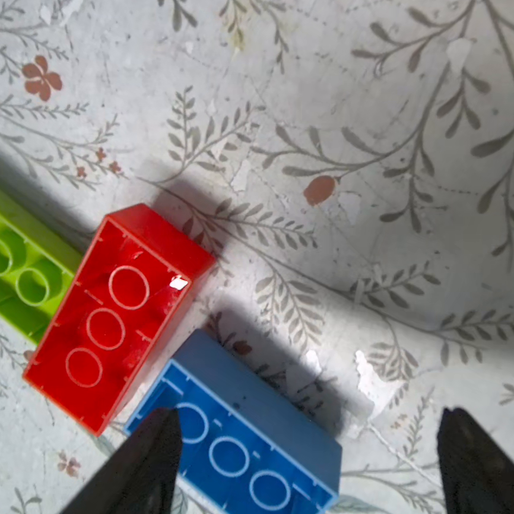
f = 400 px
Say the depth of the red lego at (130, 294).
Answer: 12.3 centimeters
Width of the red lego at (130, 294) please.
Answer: 3.1 centimeters
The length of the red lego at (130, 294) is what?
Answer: 6.8 centimeters
